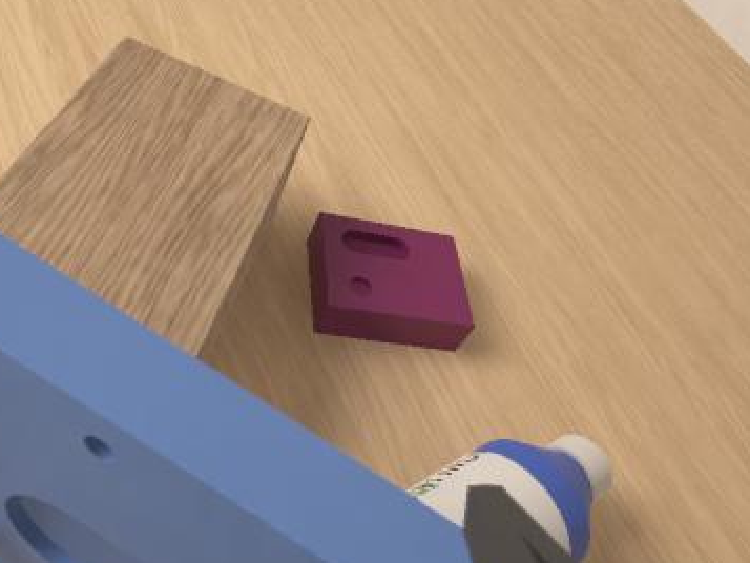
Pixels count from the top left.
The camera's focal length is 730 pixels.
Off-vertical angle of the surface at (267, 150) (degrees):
90 degrees
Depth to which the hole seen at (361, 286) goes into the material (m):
0.003 m
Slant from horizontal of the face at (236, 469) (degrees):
0 degrees
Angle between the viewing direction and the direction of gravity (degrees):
46 degrees
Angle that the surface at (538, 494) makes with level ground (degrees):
1 degree
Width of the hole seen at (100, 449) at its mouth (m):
0.008 m
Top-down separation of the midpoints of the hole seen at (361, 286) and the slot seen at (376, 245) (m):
0.032 m
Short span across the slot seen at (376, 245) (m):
0.016 m
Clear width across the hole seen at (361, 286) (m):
0.012 m
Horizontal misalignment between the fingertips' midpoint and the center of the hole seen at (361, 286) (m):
0.220 m
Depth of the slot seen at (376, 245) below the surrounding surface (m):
0.006 m
